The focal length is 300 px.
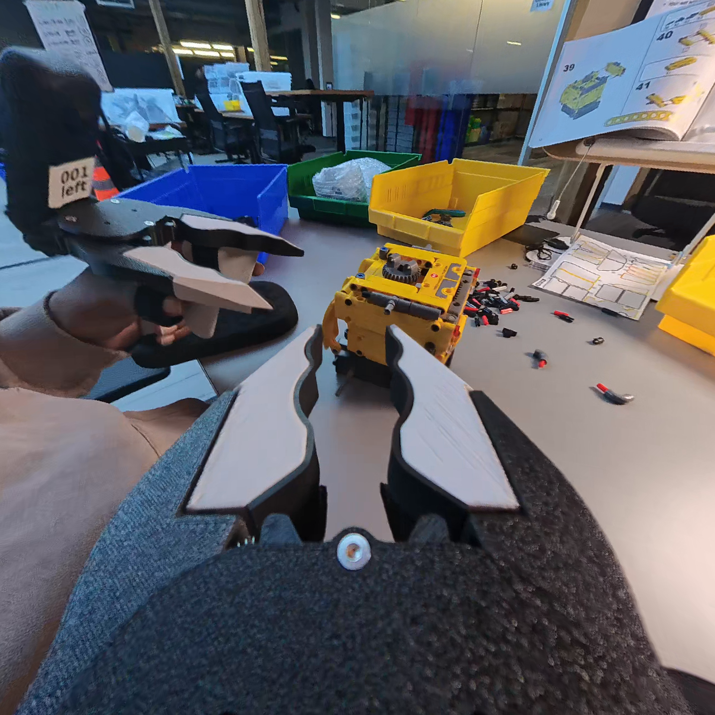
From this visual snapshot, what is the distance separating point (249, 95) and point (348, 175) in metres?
3.452

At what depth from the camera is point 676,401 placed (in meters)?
0.270

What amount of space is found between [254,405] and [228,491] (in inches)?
1.08

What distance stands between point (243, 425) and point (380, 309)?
14.8cm

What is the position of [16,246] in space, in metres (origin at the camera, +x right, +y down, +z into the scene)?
(-2.789, -0.910, 2.457)

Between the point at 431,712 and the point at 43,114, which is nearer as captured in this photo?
the point at 431,712

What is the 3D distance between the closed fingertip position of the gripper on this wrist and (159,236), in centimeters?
19.2

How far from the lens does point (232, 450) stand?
0.074 metres

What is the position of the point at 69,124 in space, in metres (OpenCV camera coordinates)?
(-0.170, -0.137, 0.176)

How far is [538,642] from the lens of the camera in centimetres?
4.2

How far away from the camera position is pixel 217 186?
655mm

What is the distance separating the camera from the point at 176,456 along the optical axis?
0.238 feet

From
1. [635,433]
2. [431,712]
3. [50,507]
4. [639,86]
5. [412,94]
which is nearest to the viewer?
[431,712]

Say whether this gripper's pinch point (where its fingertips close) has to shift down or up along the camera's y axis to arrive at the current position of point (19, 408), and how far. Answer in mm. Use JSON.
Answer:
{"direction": "down", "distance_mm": 46}

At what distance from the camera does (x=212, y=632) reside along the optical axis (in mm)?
43

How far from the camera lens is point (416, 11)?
12.450 feet

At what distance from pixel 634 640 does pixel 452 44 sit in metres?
5.370

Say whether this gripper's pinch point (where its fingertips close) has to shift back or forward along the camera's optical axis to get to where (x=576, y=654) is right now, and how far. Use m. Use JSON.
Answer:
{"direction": "back", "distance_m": 0.112}

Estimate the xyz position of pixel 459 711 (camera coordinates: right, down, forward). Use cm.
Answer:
(1.2, 4.3, 3.7)

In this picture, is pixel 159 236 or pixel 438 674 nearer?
pixel 438 674

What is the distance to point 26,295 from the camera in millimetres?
1863

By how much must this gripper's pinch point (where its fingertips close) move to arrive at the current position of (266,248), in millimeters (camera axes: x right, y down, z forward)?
(-82, -83, 117)

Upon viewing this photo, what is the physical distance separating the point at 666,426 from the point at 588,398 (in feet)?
0.182

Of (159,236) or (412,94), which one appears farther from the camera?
(412,94)

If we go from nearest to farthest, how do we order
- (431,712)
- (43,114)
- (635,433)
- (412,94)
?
(431,712), (43,114), (635,433), (412,94)

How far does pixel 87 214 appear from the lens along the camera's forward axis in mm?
210

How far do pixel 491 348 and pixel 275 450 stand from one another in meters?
0.307
